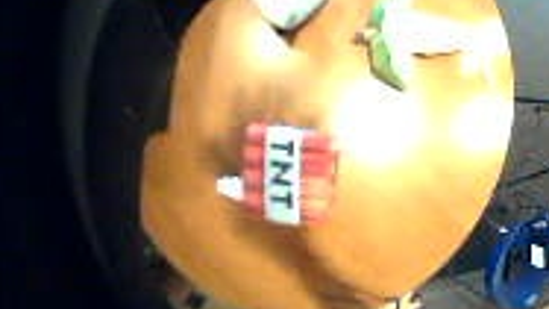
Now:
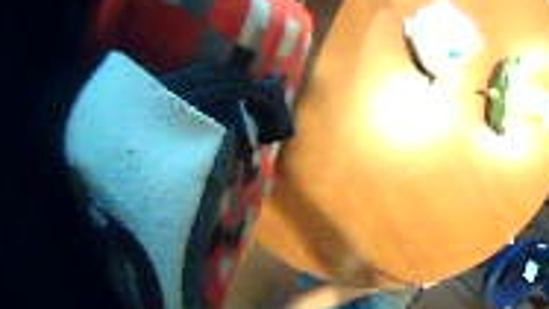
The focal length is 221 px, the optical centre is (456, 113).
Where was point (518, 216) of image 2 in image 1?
[467, 192]
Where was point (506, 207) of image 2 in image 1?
[444, 183]
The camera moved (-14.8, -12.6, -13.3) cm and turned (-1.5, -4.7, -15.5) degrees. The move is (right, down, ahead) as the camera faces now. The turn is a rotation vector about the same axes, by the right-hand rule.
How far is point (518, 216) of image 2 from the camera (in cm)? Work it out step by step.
Match in image 1: (467, 192)
Lens distortion: too large to triangulate
Depth by eye ≈ 54.0 cm
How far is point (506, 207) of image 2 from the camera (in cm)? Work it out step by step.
Match in image 1: (444, 183)
Lens distortion: too large to triangulate
Depth by eye ≈ 52.4 cm
